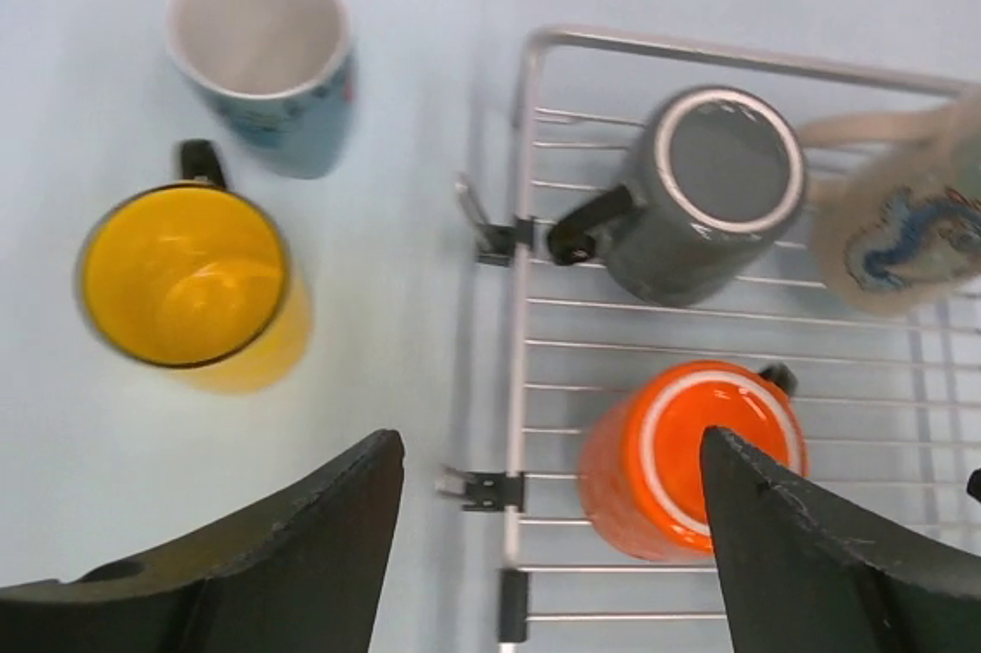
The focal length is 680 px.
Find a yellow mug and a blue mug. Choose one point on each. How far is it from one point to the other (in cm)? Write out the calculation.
Yellow mug: pixel (185, 282), depth ≈ 36.6 cm
Blue mug: pixel (268, 57), depth ≈ 37.7 cm
Gap in the image plane ≈ 13.4 cm
Depth gap = 37.7 − 36.6 = 1.1 cm
Total distance = √(gap in the image plane² + depth gap²) = √(13.4² + 1.1²) = 13.4 cm
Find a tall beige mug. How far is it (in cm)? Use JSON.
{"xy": [959, 185], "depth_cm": 30.1}
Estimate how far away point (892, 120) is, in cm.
32.5
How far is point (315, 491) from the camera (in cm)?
10.5
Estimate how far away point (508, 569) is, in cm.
30.9
